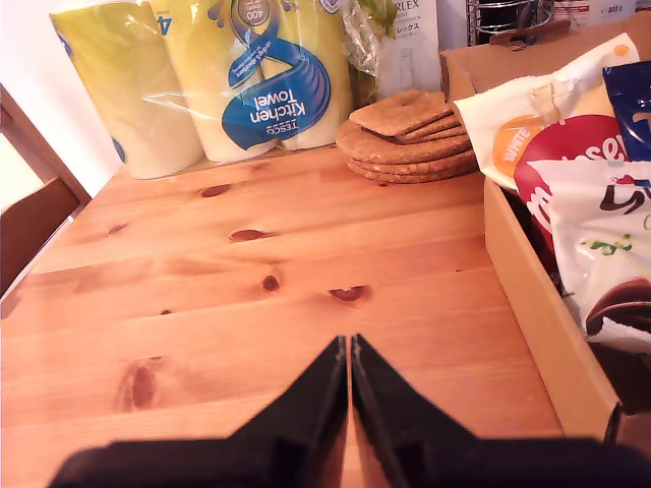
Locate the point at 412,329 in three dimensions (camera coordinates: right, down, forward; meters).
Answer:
(0.052, 0.052, 0.299)

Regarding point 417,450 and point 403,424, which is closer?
point 417,450

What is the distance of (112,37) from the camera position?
1.665 ft

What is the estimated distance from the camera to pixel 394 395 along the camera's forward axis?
94 mm

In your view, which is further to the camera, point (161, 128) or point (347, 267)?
point (161, 128)

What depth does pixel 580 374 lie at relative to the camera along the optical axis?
0.189 m

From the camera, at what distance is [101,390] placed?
0.300 metres

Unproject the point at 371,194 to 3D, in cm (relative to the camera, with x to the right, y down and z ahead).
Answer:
(3.9, -5.4, 45.3)

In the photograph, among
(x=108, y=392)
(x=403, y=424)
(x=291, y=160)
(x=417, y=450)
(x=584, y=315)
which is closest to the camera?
(x=417, y=450)

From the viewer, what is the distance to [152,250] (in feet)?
1.428

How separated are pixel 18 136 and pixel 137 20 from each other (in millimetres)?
237

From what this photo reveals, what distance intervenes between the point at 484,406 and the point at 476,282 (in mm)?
101

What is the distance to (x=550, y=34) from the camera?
1.631 ft

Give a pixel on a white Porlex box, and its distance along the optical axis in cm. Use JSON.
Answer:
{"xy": [412, 42], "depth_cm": 59.7}

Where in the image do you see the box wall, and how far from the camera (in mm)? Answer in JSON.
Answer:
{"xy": [529, 295], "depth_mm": 247}

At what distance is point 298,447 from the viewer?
2.78 inches

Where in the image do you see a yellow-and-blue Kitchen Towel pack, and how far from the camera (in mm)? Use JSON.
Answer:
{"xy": [215, 82], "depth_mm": 548}

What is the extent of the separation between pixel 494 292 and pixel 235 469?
286 mm

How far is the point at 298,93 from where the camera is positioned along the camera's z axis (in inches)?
21.74

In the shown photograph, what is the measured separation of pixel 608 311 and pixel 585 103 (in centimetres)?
14.7
